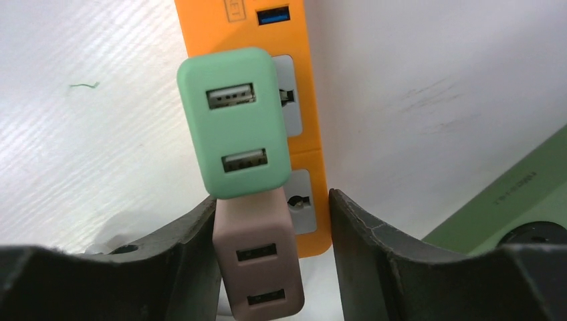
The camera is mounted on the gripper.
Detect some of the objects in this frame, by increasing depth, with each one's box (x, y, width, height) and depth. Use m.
green USB adapter: [177, 47, 114, 152], 0.079 m
orange power strip: [175, 0, 157, 257], 0.112 m
green box: [423, 126, 144, 129], 0.145 m

